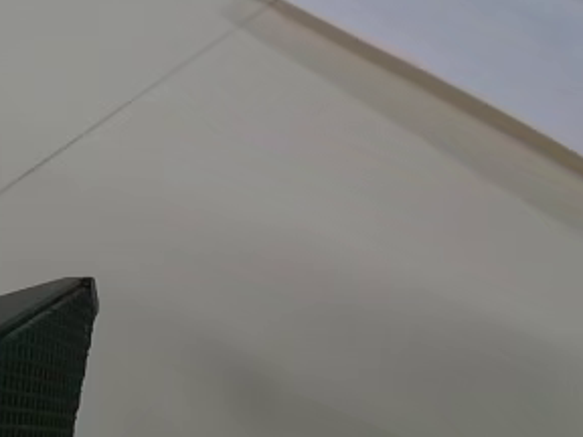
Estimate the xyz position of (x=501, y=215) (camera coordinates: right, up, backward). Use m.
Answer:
(0.055, 0.001, -0.211)

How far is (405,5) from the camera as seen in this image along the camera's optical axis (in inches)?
10.78

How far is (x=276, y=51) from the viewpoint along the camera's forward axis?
0.910 feet

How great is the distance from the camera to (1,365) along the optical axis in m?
0.071

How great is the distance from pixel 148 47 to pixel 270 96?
62mm

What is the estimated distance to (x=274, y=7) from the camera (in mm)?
293

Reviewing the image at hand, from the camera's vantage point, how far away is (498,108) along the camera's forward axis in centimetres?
23.0

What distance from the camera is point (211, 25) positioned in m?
0.296

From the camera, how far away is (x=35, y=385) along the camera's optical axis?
80 mm

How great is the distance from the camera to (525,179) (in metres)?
0.216

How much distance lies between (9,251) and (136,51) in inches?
3.66

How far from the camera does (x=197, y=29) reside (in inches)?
11.65

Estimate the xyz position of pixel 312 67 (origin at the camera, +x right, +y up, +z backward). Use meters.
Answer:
(0.007, 0.050, -0.267)

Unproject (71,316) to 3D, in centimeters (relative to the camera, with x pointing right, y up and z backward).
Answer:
(-2.6, -1.2, -9.4)
